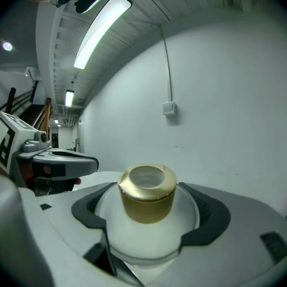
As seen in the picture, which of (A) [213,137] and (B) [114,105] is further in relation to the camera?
(B) [114,105]

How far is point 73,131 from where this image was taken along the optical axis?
14.374 feet

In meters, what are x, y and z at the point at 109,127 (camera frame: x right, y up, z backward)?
(-0.494, 0.236, -1.203)

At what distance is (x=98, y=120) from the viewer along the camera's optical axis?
1553 millimetres

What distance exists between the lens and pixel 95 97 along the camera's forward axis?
5.665ft

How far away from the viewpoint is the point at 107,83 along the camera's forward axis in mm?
1307

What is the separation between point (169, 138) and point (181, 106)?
24.4cm

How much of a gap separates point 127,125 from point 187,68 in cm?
75.5

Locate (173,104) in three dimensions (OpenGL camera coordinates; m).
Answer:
(0.196, 0.265, -0.519)

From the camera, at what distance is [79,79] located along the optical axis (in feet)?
4.990

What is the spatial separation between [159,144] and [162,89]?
1.467 ft

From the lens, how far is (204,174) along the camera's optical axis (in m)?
0.445

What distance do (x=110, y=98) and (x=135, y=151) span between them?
0.955 m

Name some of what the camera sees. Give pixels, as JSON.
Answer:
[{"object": "small container", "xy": [148, 216]}, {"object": "white wall", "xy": [229, 101]}, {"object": "gold cap", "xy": [148, 192]}]

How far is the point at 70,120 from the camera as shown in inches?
148.71

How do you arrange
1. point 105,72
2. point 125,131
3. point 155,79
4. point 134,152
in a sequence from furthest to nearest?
point 105,72 → point 125,131 → point 134,152 → point 155,79

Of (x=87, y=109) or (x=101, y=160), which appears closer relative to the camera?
(x=101, y=160)

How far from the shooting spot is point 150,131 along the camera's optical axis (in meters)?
0.712
